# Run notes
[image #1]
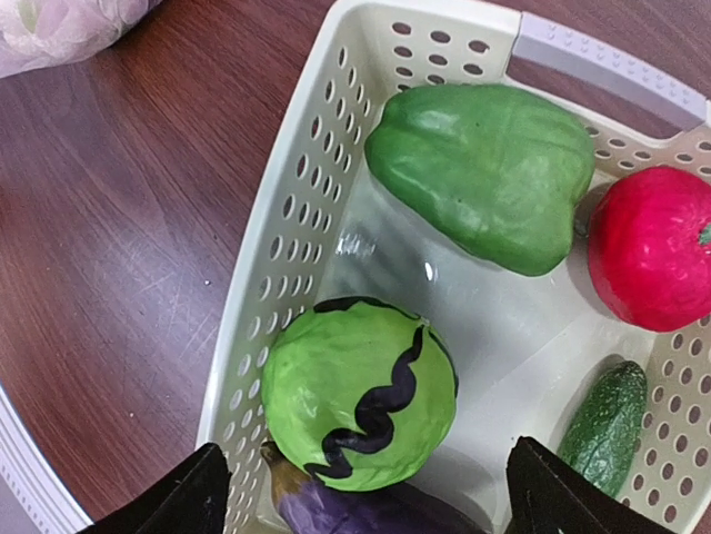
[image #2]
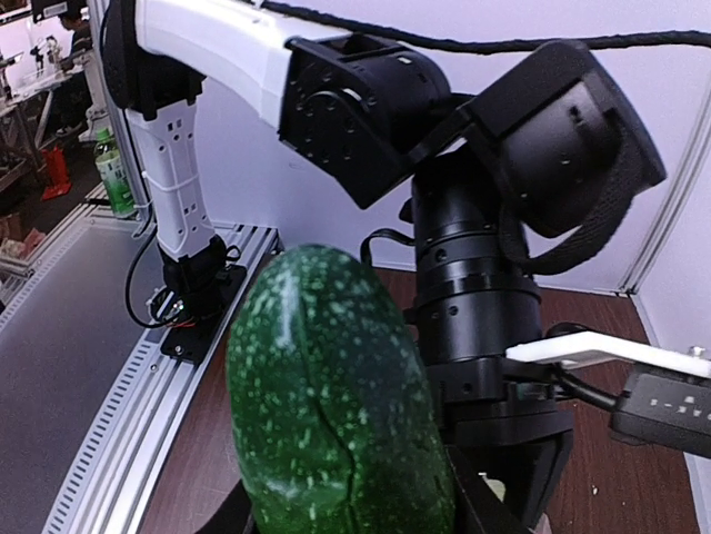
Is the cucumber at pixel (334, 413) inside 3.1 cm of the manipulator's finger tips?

No

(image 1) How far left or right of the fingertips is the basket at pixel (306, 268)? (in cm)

Left: 2.6 cm

